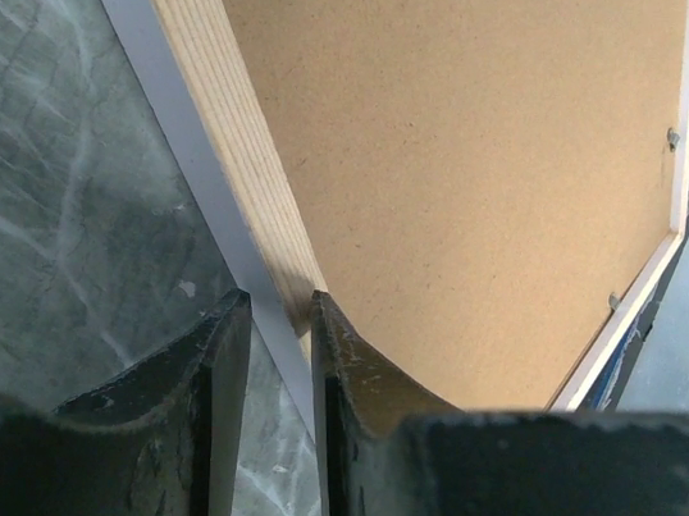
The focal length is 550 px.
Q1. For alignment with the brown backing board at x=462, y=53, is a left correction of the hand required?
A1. no

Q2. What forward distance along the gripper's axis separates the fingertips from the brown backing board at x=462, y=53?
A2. 88 mm

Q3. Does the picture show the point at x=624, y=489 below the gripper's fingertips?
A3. yes

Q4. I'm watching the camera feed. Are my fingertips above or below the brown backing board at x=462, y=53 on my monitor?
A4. below

